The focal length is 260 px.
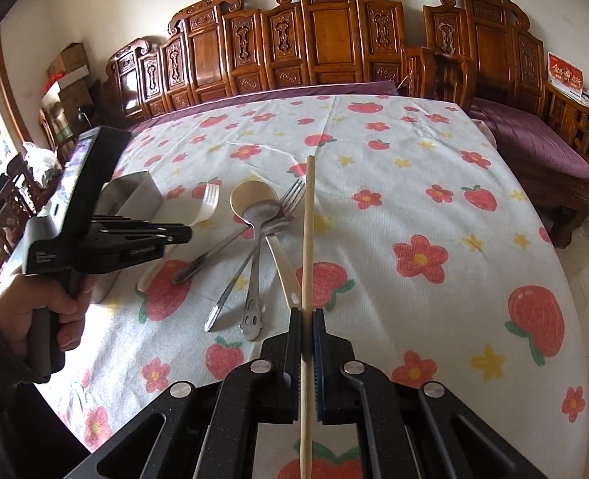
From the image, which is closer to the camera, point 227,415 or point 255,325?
point 227,415

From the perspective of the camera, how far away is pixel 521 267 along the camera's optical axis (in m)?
0.185

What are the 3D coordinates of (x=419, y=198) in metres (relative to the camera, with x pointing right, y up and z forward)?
(0.147, 0.050, 0.274)

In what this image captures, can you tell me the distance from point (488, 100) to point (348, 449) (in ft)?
4.530

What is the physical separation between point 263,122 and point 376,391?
0.543 metres

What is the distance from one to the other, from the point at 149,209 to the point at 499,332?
44.4 cm

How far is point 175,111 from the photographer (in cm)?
134.2

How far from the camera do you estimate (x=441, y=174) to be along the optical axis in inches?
11.86

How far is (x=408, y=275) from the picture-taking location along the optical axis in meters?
0.209

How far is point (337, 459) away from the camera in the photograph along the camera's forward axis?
12.1cm

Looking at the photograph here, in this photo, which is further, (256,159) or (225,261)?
(256,159)

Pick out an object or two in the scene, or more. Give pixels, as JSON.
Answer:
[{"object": "wooden chopstick", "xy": [308, 231]}]

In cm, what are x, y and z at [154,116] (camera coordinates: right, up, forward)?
(-96.3, 85.0, 141.9)

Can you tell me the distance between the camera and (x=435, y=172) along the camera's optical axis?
30.5 centimetres

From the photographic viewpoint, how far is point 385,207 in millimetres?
272

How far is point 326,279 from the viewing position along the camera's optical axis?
22.3 cm

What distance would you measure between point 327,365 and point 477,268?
0.202m

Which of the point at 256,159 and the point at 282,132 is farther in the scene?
the point at 282,132
